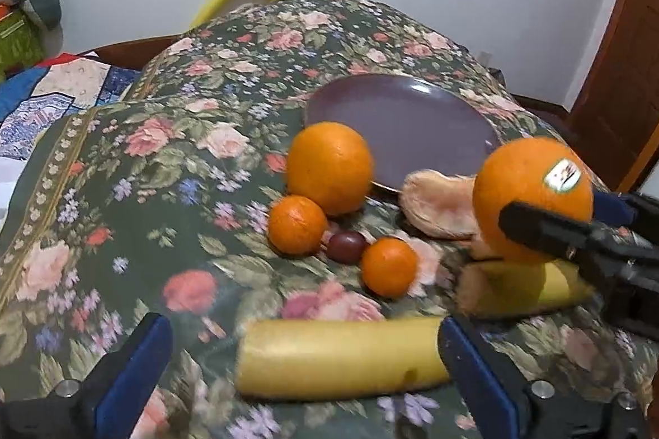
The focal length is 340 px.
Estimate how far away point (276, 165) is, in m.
0.27
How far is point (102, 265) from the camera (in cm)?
18.5
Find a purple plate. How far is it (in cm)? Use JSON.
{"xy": [417, 123], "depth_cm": 33.3}
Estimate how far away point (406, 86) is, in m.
0.36
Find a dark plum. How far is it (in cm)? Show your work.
Pixel: (346, 246)
Opposite edges: (338, 263), (354, 230)
Span in the image = √((354 − 338)² + (263 − 230)²) = 37 px
True span ≈ 2.2 cm
Distance = focal length × true span ÷ span in the image = 340 × 2.2 ÷ 37 = 20.2 cm
